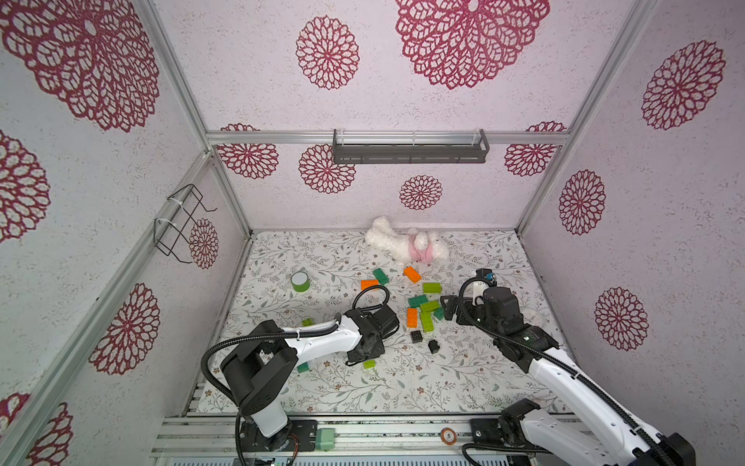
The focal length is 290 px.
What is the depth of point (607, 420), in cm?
43.8
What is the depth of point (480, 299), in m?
0.728
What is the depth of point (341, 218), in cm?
124.2
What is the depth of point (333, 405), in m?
0.807
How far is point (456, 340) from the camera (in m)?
0.927
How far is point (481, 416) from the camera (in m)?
0.800
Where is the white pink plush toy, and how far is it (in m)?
(412, 246), 1.047 m
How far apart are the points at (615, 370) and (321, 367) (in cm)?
83.6
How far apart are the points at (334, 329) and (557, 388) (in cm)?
41.1
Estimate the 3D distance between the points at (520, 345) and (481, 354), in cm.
37.9
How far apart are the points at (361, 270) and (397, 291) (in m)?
0.160
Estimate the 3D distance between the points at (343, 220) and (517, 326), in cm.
83.1
